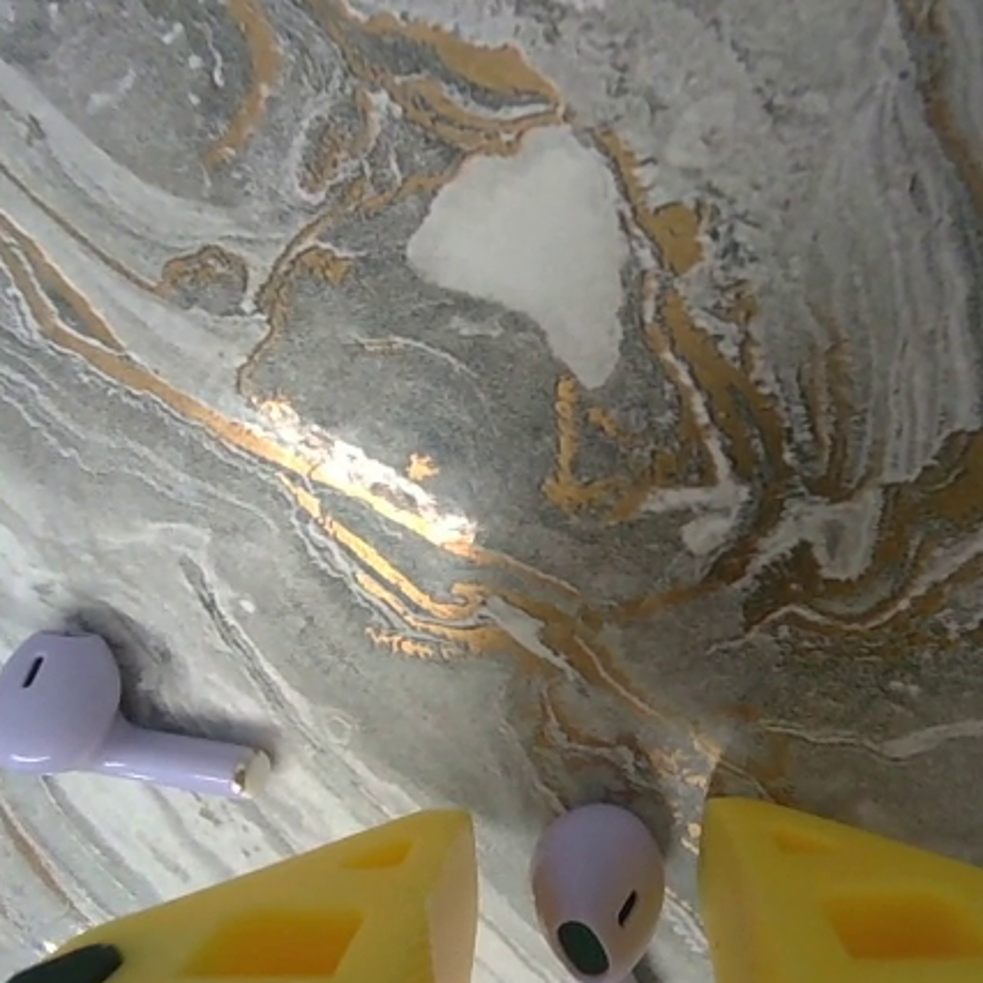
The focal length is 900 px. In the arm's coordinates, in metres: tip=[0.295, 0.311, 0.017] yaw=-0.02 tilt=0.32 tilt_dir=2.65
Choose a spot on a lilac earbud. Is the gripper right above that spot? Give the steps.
Lilac earbud: at (601, 905)
Going straight down, the gripper lands at: (590, 842)
Error right in the image ~ 0.005 m
Error up in the image ~ 0.002 m
Image right, in the arm's axes = (cos(yaw), sin(yaw)) = (cos(-0.02), sin(-0.02)) = (1.000, -0.020)
Image up, in the arm's axes = (-sin(yaw), cos(yaw)) = (0.020, 1.000)
Move = error right * image right + error up * image up = 0.005 * (1.000, -0.020) + 0.002 * (0.020, 1.000) = (0.005, 0.002) m
Target = tip + move = (0.295, 0.311) + (0.005, 0.002) = (0.300, 0.313) m
Length of the move = sqrt(0.005**2 + 0.002**2) = 0.005 m
Lined up (within 0.02 m)? 0.005 < 0.02, so yes
